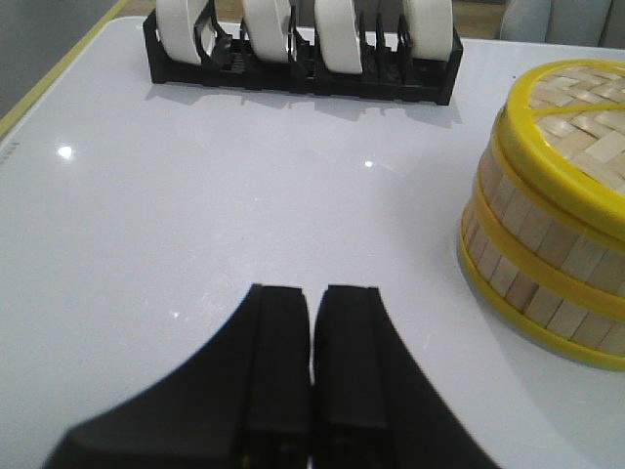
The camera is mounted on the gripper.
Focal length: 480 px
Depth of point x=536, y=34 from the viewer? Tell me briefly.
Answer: The distance from the camera to point x=536, y=34 is 91.5 cm.
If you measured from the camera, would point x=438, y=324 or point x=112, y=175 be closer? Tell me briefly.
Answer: Out of point x=438, y=324 and point x=112, y=175, closest to the camera is point x=438, y=324.
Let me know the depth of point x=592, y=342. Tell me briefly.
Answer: Looking through the camera, point x=592, y=342 is about 35.8 cm away.
